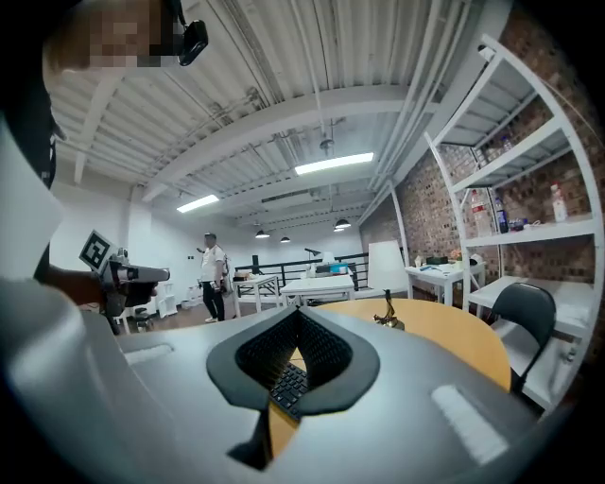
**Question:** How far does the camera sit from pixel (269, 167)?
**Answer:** 3.08 meters, roughly.

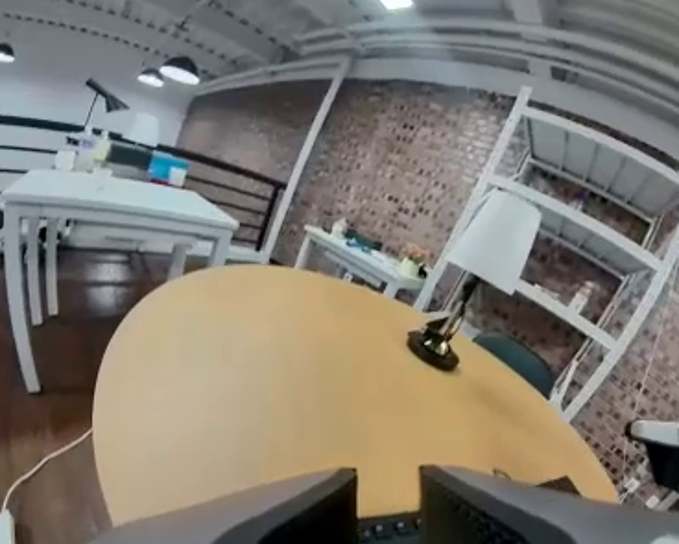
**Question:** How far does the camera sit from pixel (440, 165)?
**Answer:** 2.38 meters, roughly.

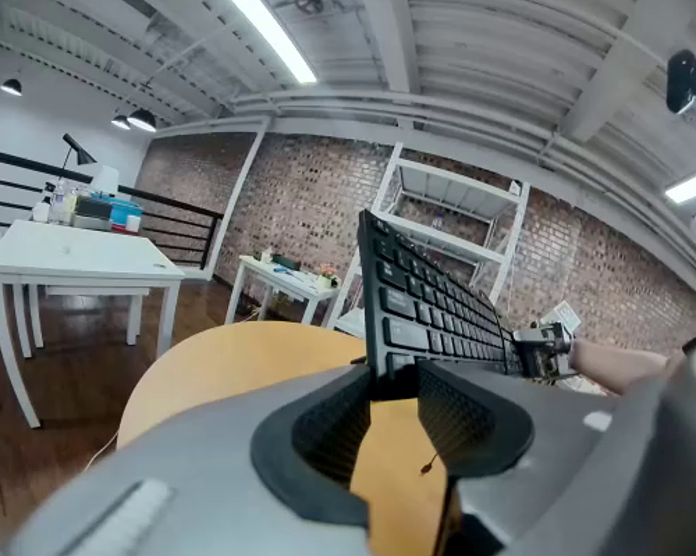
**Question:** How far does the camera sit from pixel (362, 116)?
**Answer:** 2.28 meters, roughly.

